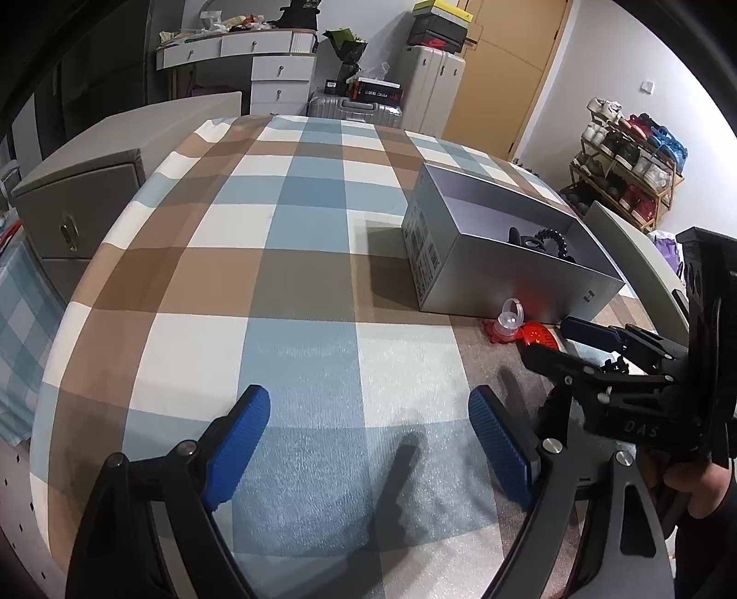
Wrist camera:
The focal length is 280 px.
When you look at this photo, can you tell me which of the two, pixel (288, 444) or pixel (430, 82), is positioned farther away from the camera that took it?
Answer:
Pixel (430, 82)
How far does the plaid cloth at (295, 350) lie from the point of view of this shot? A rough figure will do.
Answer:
Around 0.15 metres
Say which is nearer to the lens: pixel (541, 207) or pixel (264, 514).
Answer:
Pixel (264, 514)
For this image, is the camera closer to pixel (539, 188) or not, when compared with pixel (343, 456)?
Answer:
No
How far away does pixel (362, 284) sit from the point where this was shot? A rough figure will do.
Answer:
Around 0.19 metres
